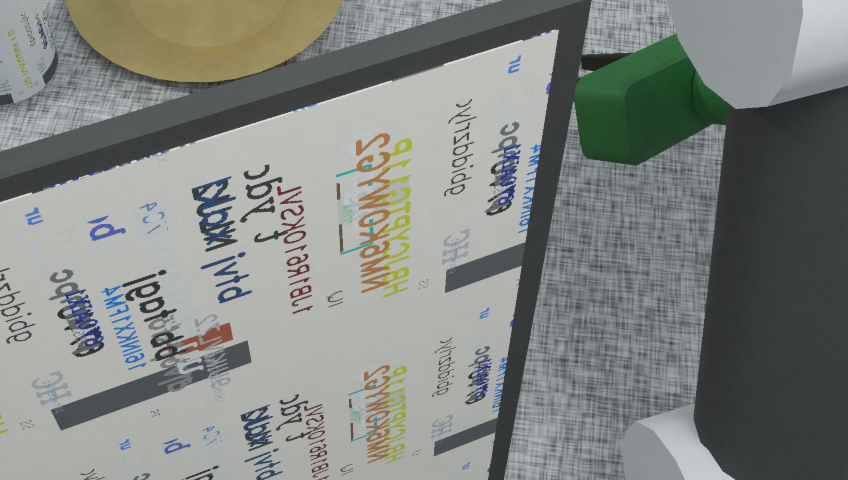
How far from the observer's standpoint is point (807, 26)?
0.36 metres

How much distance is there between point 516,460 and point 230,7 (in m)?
0.40

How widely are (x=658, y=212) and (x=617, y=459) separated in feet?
0.59

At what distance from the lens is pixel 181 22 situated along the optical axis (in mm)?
922

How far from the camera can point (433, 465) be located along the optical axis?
538 millimetres

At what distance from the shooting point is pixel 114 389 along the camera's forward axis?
0.39 meters

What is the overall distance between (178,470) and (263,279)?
10.8cm

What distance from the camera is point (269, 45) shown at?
35.49 inches

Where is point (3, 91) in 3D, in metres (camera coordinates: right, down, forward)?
(-0.284, -0.100, 0.862)

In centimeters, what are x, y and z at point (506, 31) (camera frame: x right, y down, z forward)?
(2.1, -5.4, 32.8)

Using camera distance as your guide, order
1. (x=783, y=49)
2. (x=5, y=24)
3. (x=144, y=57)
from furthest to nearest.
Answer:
(x=144, y=57) → (x=5, y=24) → (x=783, y=49)

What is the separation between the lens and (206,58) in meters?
0.90

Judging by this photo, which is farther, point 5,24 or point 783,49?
point 5,24

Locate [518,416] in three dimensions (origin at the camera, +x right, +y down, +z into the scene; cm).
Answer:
(5.6, 10.5, 75.6)

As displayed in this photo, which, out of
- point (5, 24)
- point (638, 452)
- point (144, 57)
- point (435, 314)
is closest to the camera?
point (435, 314)

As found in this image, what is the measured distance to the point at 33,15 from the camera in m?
0.84

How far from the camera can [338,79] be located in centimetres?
31.6

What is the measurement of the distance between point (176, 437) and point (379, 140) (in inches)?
5.66

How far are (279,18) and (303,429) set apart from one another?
0.52m

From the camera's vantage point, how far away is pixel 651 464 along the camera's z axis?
580 mm

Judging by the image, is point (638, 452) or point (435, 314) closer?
point (435, 314)

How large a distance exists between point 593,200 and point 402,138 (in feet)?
1.69

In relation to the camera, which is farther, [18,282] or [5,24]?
[5,24]
